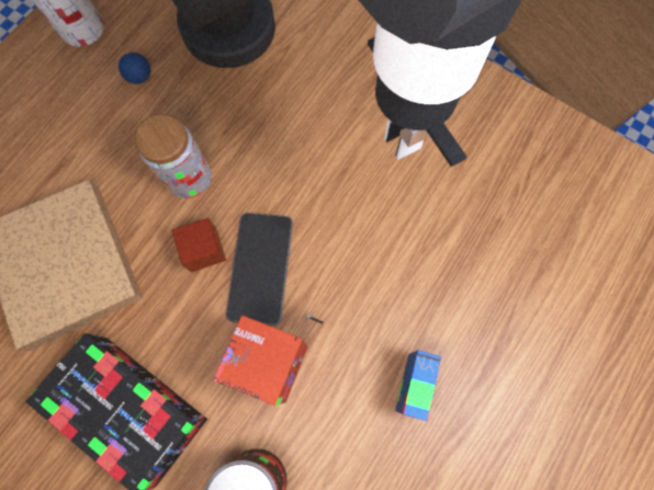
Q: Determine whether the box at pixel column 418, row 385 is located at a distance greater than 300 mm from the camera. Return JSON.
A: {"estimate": true}
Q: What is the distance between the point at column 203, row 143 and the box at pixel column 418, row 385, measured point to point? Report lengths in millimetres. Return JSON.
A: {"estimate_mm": 438}
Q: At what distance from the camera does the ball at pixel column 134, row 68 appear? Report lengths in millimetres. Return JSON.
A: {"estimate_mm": 717}
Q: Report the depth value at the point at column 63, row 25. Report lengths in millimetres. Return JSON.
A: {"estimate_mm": 722}
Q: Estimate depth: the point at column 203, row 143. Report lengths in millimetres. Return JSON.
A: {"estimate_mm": 728}
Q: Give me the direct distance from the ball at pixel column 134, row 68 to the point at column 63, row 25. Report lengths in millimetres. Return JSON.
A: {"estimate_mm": 115}
